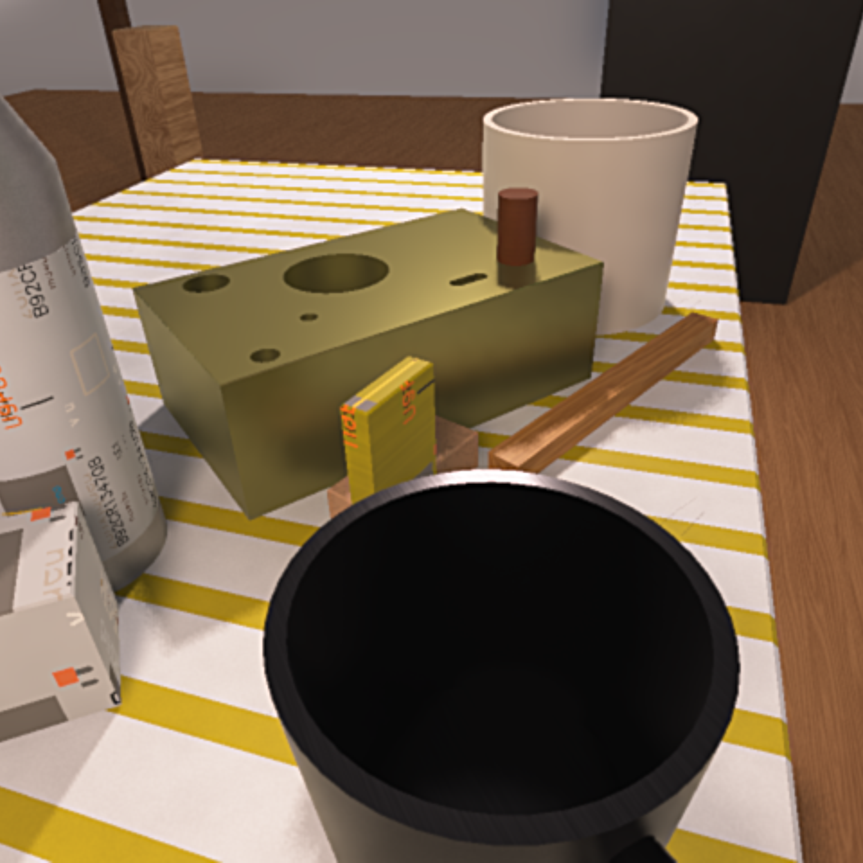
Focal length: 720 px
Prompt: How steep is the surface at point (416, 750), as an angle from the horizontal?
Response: 0°.

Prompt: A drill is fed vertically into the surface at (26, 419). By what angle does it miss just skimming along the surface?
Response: 0°.

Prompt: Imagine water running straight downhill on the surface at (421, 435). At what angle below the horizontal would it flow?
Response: 90°.

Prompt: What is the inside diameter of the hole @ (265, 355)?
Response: 1.1 centimeters.

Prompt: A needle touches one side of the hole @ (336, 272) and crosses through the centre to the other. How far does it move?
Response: 4.9 centimeters.

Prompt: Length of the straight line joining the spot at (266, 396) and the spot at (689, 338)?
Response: 22.9 centimeters.

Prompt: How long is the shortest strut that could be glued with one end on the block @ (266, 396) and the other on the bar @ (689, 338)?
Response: 1.2 centimeters.

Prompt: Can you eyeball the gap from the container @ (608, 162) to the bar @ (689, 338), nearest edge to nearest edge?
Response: 2.2 centimeters.

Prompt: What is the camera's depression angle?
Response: 34°.

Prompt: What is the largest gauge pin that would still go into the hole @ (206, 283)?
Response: 2.2 centimeters.

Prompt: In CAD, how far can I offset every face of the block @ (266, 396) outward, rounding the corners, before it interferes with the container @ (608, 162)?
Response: 0.8 centimeters.

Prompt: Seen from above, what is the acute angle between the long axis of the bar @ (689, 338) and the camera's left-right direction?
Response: 47°.

